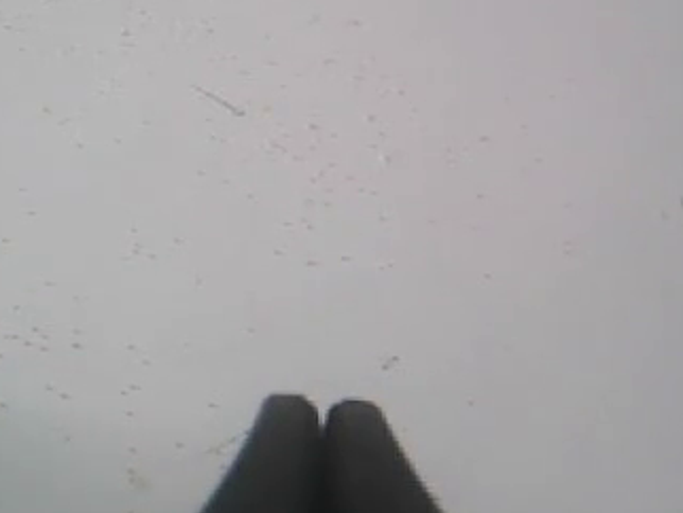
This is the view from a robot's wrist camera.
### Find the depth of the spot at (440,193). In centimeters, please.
Somewhere near 45.0 centimeters.

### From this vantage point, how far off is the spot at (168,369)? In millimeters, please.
Close to 363 millimeters.

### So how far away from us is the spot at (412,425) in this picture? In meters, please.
0.349 meters from the camera.

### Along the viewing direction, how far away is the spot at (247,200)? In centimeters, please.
Roughly 44.2 centimeters from the viewpoint.

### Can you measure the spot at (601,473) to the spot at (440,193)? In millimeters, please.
That's roughly 153 millimeters.

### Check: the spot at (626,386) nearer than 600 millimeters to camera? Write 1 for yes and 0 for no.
1

